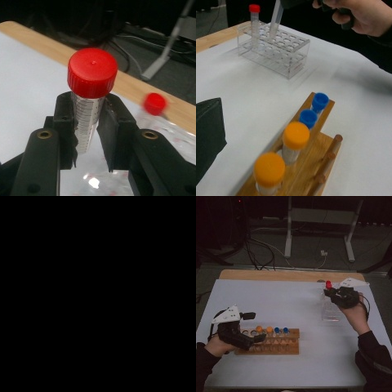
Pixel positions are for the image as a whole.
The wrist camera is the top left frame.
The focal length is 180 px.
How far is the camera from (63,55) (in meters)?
0.47

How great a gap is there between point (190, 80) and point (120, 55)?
608 millimetres

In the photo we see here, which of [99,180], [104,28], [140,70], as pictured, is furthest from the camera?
[104,28]

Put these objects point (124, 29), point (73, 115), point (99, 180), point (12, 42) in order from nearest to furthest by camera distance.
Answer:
point (73, 115) → point (99, 180) → point (12, 42) → point (124, 29)

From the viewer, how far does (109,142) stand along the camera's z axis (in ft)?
0.28

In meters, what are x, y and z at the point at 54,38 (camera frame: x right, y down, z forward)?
(-0.392, -0.532, 1.548)

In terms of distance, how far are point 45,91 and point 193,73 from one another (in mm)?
1596

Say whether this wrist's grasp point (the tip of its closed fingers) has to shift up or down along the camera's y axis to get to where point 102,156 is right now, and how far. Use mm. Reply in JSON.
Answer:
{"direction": "down", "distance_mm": 78}

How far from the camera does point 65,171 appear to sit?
0.771 feet

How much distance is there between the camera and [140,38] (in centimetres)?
196.2

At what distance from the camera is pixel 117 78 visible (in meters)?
0.43

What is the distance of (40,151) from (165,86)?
1.51 m

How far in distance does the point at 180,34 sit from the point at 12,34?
1.42 meters

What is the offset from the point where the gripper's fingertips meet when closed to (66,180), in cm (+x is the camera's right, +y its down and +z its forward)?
(-3.1, 10.2, 11.5)

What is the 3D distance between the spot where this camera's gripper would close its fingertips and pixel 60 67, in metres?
0.30

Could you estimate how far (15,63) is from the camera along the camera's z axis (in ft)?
1.25

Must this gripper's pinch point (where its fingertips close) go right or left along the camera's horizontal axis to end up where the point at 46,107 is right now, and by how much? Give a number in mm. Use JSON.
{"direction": "left", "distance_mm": 83}

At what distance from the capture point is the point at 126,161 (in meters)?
0.08

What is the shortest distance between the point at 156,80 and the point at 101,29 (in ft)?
2.18

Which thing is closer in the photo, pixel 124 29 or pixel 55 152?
pixel 55 152

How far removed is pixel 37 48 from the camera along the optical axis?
47.4 cm

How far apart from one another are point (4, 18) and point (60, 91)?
115.8cm

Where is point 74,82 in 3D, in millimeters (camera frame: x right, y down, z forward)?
(-9, -6, 66)

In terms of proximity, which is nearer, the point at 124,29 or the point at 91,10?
the point at 91,10

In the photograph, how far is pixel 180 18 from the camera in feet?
4.66

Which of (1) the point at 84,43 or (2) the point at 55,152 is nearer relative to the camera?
(2) the point at 55,152

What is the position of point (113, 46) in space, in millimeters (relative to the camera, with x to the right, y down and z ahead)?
(142, -515, 1807)
